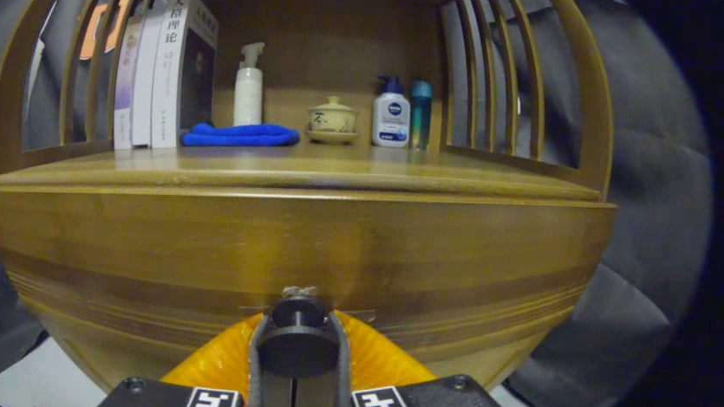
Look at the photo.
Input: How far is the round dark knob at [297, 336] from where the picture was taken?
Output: 97 mm
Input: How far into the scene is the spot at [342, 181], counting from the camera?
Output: 127 mm
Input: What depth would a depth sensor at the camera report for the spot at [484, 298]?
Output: 160 mm
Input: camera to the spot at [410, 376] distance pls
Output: 80 mm
